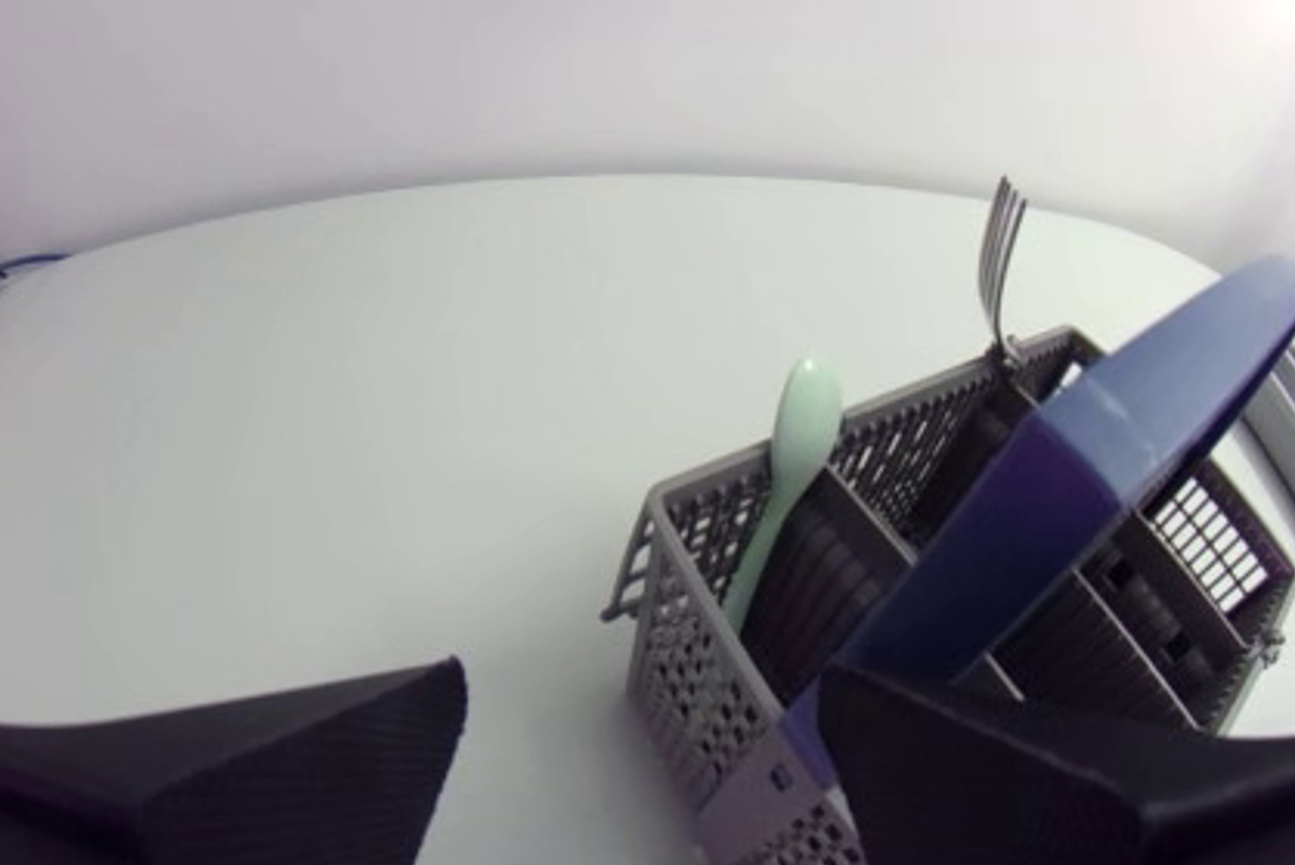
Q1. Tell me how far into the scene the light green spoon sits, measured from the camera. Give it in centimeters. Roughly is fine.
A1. 18

